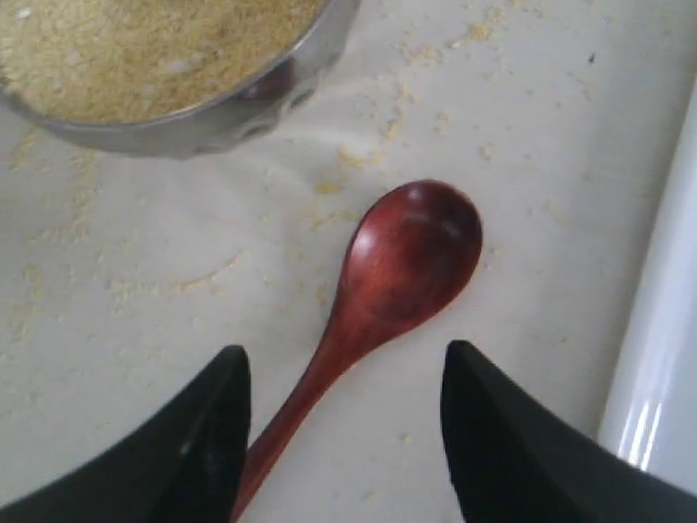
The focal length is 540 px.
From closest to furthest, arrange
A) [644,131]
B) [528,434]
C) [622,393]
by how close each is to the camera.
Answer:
[528,434] → [622,393] → [644,131]

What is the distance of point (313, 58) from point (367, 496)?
14.0 cm

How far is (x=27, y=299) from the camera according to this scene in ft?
0.713

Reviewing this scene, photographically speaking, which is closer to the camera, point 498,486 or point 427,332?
point 498,486

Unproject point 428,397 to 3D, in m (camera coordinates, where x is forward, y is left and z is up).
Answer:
(0.183, -0.028, -0.053)

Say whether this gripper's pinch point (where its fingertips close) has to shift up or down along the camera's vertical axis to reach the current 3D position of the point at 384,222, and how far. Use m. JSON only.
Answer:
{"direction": "up", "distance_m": 0.038}

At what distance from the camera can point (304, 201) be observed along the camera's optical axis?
0.208 meters

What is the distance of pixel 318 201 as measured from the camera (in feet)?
0.681

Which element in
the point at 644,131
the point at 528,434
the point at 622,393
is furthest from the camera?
the point at 644,131

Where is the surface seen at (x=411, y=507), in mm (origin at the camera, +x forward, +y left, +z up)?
(175, -21, -86)

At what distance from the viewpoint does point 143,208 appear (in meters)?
0.220

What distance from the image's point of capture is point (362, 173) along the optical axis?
207mm

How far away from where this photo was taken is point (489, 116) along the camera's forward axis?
0.674 ft

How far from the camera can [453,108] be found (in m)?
0.208

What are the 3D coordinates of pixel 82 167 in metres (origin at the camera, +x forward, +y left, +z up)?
(0.229, 0.112, 0.031)

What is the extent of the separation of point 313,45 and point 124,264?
0.387 ft

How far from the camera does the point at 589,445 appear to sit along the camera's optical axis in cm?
8.0

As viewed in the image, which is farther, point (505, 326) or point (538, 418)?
point (505, 326)

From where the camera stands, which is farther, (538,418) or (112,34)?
(112,34)

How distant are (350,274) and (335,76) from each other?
0.085m

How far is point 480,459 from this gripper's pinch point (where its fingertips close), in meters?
0.036

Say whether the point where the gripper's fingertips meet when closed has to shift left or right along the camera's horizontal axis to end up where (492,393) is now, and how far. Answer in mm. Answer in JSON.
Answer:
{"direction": "right", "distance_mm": 26}

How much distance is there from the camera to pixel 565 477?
0.070 meters

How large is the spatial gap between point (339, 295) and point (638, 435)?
0.104 meters

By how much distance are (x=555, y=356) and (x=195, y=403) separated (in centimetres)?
13.2

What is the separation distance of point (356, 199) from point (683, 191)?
112 millimetres

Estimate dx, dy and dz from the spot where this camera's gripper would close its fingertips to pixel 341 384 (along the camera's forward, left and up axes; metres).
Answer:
(0.068, 0.001, -0.019)
